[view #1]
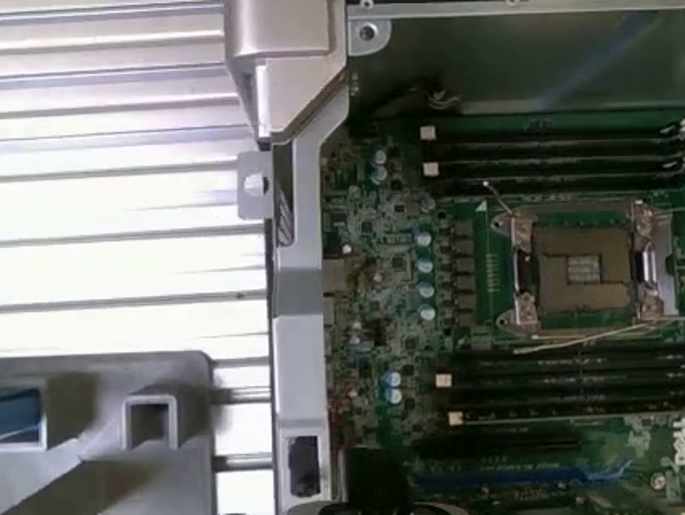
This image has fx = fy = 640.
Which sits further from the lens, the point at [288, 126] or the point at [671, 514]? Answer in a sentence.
The point at [671, 514] is the more distant one.

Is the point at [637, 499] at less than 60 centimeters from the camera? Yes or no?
yes

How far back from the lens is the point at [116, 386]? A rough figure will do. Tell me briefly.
Roughly 37 centimeters.

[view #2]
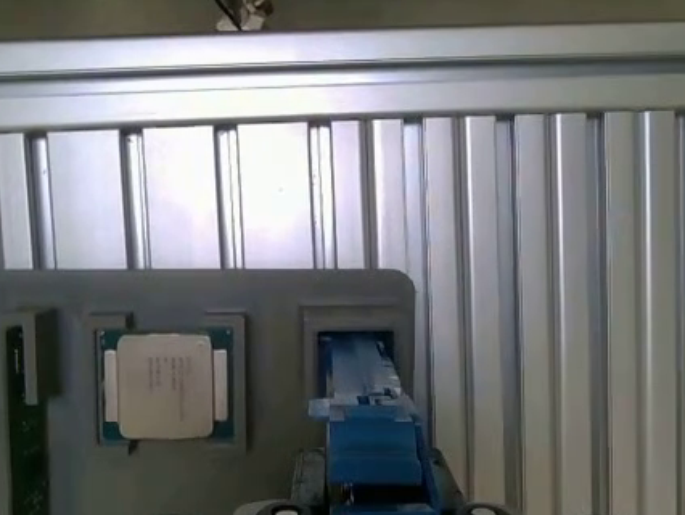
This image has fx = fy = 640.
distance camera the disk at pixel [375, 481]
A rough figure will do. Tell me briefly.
About 12 centimeters.

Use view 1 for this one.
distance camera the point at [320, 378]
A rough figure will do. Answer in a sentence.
I'd estimate 21 centimeters.

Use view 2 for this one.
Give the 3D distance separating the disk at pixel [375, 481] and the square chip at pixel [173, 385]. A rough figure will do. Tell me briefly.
Around 14 centimeters.

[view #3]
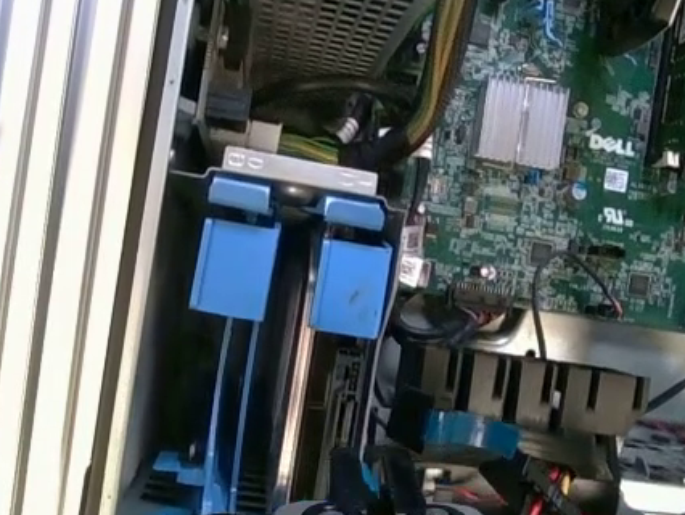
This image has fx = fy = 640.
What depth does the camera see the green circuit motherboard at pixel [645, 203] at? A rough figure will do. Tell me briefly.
Roughly 35 centimeters.

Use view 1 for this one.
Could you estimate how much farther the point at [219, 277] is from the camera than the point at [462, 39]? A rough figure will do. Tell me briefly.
Roughly 13 centimeters.

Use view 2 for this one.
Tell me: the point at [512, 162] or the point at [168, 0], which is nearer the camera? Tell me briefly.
Closer: the point at [512, 162]

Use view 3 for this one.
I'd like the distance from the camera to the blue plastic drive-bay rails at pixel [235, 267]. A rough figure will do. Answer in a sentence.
It's 18 centimeters away.

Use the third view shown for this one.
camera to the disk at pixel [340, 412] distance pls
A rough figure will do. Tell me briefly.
19 centimeters or so.

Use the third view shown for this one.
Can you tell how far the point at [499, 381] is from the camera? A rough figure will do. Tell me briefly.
Close to 26 centimeters.

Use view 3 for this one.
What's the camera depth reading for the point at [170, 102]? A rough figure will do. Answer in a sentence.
It's 16 centimeters away.

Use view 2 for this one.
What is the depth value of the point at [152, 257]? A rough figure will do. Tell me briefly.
Estimated at 26 centimeters.

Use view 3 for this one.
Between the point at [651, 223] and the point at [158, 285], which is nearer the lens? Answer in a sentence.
It looks like the point at [158, 285] is nearer.

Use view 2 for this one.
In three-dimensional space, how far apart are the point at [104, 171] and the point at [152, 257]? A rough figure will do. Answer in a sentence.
My estimate is 4 centimeters.

